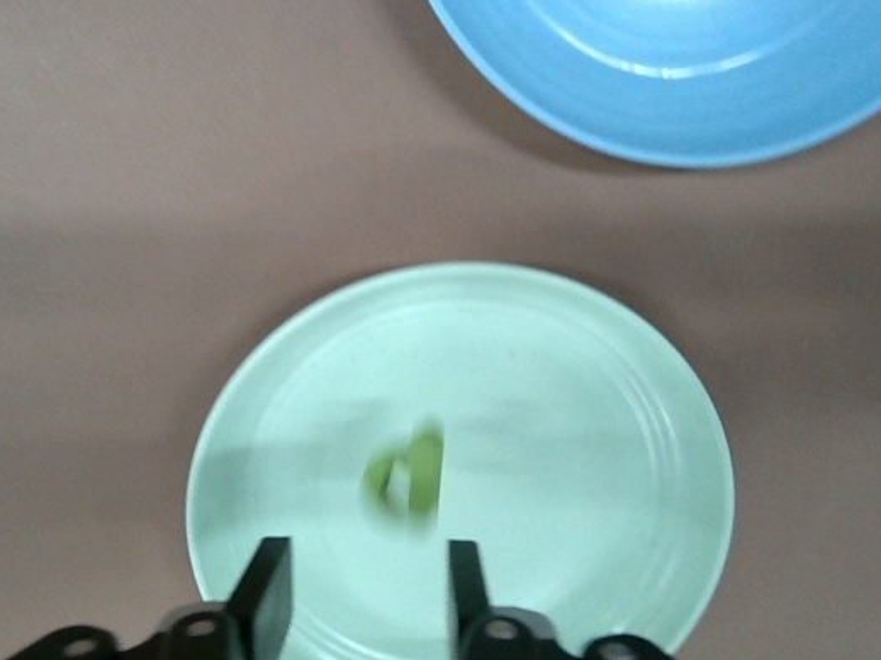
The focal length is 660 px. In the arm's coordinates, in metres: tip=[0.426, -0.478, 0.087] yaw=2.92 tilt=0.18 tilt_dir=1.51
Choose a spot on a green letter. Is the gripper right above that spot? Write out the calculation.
Green letter: pixel (408, 475)
Where the gripper would land: (374, 449)
Gap right in the image ≈ 0.012 m
Gap up in the image ≈ -0.012 m
Image right, in the arm's axes = (cos(yaw), sin(yaw)) = (cos(2.92), sin(2.92)) = (-0.976, 0.220)
Image up, in the arm's axes = (-sin(yaw), cos(yaw)) = (-0.220, -0.976)
Move = gap right * image right + gap up * image up = 0.012 * (-0.976, 0.220) + (-0.012) * (-0.220, -0.976) = (-0.009, 0.014) m
Target = tip + move = (0.426, -0.478) + (-0.009, 0.014) = (0.417, -0.464) m
Distance to move = sqrt((-0.009)^2 + 0.014^2) = 0.017 m
Lined up (within 0.02 m)? 0.017 < 0.02, so yes
